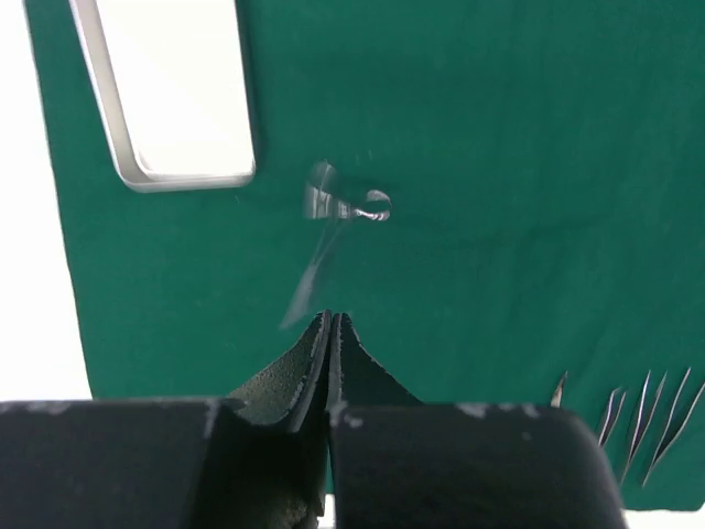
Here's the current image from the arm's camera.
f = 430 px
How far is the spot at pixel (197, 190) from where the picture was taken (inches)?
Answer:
Approx. 11.9 in
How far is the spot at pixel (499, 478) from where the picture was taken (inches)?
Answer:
Approx. 1.2 in
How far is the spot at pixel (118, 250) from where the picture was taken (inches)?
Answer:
Approx. 12.5 in
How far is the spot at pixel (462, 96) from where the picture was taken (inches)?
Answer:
Approx. 11.1 in
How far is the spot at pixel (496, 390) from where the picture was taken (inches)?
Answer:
Approx. 14.9 in
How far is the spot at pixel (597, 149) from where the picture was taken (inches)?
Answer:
Approx. 11.7 in
